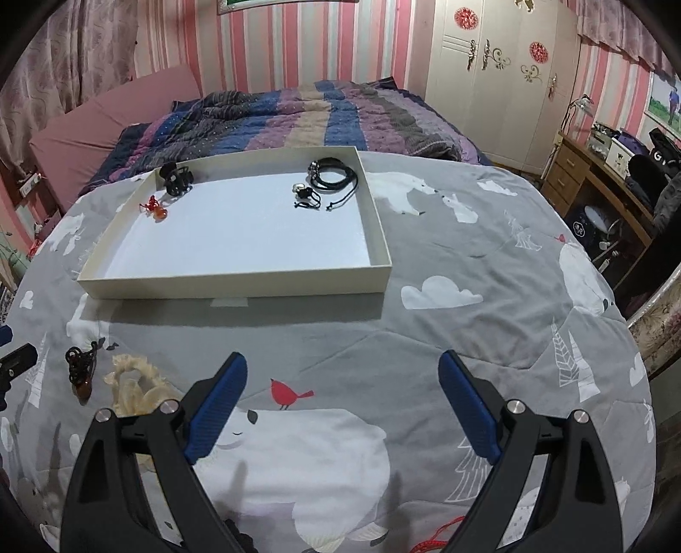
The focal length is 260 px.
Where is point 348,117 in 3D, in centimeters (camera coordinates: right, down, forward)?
(4.0, -84.5, 118.0)

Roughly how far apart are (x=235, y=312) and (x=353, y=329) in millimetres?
100

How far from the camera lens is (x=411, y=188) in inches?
13.07

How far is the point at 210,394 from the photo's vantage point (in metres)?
0.077

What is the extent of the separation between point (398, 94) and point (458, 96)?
0.522 m

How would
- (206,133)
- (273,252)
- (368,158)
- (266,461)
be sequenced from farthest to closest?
(206,133) > (368,158) > (273,252) > (266,461)

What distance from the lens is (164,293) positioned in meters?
0.202

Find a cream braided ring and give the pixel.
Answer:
[132, 386]

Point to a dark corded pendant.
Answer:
(80, 367)

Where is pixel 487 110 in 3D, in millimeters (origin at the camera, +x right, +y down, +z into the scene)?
(1309, -1509, 1699)

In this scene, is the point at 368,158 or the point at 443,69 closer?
the point at 368,158

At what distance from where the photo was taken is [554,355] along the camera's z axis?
183 millimetres

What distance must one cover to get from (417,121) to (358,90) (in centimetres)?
80.2

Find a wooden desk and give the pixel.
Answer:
(596, 169)

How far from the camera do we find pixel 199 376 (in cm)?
16.9

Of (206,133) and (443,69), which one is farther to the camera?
(443,69)

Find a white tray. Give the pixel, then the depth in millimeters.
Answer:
(238, 285), 201 millimeters

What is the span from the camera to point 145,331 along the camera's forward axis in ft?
0.614

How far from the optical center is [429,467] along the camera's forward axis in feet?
0.442

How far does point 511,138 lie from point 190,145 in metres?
2.642

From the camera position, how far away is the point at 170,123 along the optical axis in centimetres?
112.3
